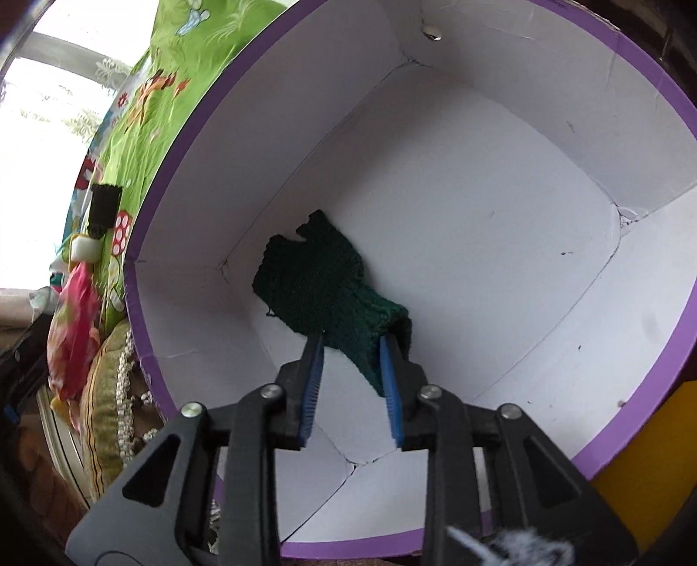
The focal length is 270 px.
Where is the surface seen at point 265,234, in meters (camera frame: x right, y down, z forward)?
(-0.081, -0.034, 0.239)

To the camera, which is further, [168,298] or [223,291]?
[223,291]

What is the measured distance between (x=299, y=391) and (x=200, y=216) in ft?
0.636

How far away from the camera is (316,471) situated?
0.546 feet

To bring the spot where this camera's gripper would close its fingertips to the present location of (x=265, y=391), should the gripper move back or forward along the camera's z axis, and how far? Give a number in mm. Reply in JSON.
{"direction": "back", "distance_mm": 53}

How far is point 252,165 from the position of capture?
0.677 feet

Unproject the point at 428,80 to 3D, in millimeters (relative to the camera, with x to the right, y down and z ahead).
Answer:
(66, -165, 183)

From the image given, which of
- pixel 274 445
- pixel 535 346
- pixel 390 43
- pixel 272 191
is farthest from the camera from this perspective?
pixel 272 191

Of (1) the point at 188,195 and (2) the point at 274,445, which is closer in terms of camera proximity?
(2) the point at 274,445

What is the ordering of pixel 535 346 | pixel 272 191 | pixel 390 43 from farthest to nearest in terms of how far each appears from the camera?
pixel 272 191 → pixel 390 43 → pixel 535 346

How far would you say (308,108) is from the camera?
0.640 feet

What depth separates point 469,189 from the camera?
167mm

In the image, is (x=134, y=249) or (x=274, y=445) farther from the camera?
(x=134, y=249)

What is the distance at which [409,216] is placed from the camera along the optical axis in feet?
0.602

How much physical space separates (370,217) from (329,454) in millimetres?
196

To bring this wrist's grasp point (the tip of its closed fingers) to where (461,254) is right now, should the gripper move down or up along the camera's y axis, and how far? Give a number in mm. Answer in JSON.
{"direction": "up", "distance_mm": 47}

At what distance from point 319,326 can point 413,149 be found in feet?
0.497

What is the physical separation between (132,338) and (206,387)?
3.79 inches

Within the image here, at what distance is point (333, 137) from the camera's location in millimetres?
218

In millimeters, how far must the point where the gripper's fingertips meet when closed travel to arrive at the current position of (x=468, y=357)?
83

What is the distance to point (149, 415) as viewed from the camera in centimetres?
14.3

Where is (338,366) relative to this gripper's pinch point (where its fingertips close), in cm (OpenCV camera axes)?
(-1.2, 3.6, 6.6)

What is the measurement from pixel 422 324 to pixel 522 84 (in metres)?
0.174

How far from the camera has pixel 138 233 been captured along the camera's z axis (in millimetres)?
168

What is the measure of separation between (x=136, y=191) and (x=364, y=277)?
229mm

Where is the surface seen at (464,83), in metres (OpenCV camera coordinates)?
(0.088, -0.147, 0.160)

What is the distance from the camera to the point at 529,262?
14.7cm
